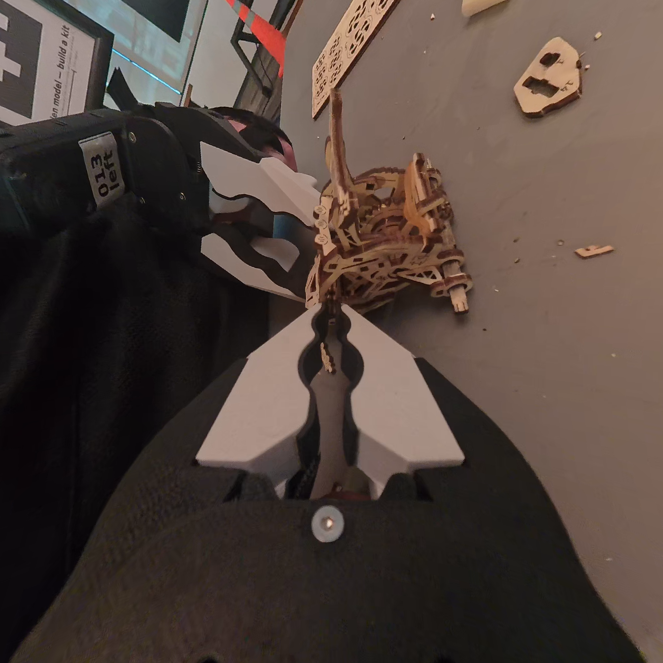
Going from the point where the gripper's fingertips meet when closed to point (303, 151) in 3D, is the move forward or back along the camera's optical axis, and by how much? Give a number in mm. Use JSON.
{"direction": "forward", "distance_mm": 154}

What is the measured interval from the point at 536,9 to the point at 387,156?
0.289 ft

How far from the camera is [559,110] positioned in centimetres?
11.0

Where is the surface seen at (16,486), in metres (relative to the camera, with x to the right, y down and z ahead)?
(-0.151, 0.074, 0.133)

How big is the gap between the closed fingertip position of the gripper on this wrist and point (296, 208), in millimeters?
58

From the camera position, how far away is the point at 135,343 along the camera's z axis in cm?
18.2

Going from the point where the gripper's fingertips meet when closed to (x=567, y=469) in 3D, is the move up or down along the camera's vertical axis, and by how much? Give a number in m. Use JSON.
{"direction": "down", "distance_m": 0.057}

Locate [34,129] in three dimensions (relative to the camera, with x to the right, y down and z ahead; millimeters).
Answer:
(-147, -100, 138)

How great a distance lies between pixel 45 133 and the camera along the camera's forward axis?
0.454 ft

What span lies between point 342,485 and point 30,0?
85.5cm

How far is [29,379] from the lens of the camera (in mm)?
145

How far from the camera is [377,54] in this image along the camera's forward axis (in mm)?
228

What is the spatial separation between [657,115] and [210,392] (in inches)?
6.36

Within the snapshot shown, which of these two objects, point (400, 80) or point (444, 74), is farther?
point (400, 80)

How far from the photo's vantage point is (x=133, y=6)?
2.613 metres

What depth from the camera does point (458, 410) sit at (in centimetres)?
7.6

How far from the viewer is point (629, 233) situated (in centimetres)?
8.6

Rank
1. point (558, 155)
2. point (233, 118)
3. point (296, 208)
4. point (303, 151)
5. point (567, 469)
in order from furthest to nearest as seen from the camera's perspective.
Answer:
point (303, 151) > point (233, 118) > point (296, 208) > point (558, 155) > point (567, 469)

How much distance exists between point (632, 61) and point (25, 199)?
0.249 m

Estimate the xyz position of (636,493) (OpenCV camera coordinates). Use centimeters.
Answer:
(8.1, 4.3, 7.4)

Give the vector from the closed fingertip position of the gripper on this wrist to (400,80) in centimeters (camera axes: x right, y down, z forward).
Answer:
(4.8, -16.1, 4.3)

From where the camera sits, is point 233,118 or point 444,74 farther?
point 233,118

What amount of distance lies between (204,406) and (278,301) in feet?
0.679

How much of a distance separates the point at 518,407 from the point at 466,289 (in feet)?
0.166

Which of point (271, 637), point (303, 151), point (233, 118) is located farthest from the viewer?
point (303, 151)

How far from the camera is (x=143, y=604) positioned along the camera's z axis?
41mm

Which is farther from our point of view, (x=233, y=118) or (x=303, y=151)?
(x=303, y=151)
